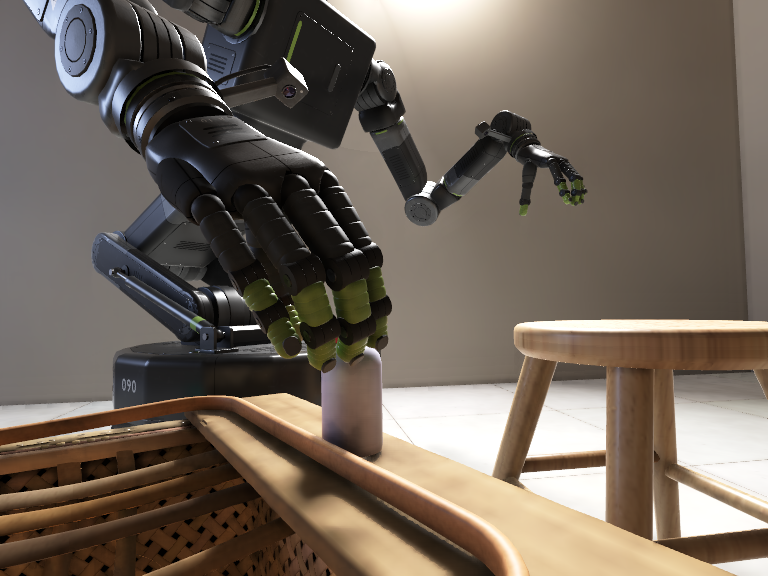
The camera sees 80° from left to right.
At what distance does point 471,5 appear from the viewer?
1946mm

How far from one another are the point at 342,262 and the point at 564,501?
72.0 centimetres

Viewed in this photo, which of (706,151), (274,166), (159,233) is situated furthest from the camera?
(706,151)

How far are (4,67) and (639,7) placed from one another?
260.1 centimetres

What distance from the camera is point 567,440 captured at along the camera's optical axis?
3.546 feet

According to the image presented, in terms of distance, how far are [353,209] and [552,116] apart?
2.026 metres

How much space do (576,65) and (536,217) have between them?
70.9 centimetres

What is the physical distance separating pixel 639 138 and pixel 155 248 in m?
2.026

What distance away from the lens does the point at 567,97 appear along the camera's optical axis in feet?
6.564

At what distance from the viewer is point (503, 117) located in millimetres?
1009

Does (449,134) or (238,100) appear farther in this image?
(449,134)

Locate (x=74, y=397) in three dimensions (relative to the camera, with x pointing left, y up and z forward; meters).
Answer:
(1.100, -0.389, 1.630)

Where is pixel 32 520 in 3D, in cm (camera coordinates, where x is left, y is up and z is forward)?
(20.9, -13.8, 27.2)

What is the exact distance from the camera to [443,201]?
1.186 metres

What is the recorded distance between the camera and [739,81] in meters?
2.135

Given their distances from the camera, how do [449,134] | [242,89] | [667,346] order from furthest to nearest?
[449,134] → [667,346] → [242,89]

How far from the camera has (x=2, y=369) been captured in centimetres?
159.7

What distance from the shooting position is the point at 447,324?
1867 millimetres

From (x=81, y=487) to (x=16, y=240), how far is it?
1.724 meters

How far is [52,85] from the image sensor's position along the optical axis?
65.49 inches

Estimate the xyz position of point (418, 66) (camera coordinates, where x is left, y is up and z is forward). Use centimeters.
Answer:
(-14.3, 91.6, 189.5)

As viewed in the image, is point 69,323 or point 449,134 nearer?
point 69,323

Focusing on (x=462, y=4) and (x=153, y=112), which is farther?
(x=462, y=4)
